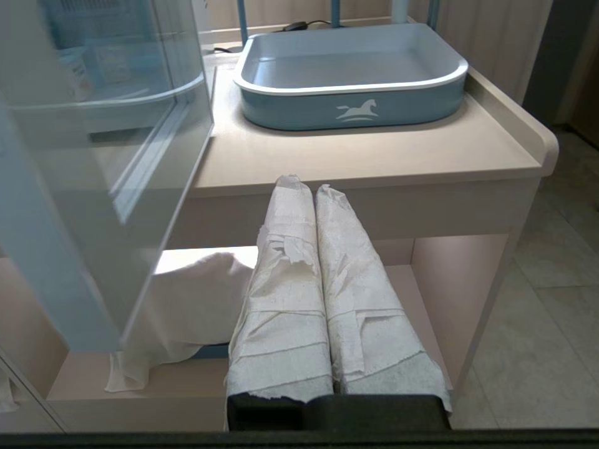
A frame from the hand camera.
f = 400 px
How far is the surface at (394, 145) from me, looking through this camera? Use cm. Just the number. 52.9
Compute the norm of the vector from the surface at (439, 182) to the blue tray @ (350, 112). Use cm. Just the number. 16.1
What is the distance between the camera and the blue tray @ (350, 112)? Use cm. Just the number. 55.9
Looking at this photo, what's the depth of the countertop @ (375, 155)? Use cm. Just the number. 51.1
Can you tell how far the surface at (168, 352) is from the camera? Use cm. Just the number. 81.3
